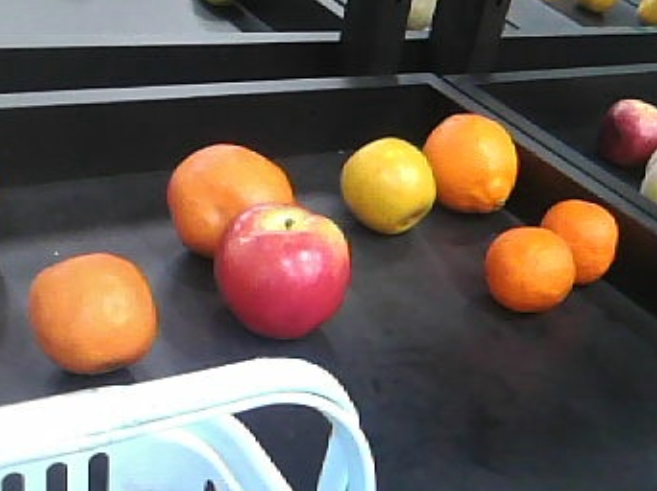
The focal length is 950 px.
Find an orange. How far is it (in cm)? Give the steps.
Pixel: (93, 300)
Edge pixels: (78, 256), (107, 370)
Size in the image = sqrt((107 - 78)^2 + (370 - 256)^2) = 118 px
Real size ≈ 7.2 cm
Distance = focal length * real size / size in the image = 950 * 7.2 / 118 = 58.0 cm
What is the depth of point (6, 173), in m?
0.758
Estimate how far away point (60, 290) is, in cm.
57.5
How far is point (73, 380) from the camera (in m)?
0.603
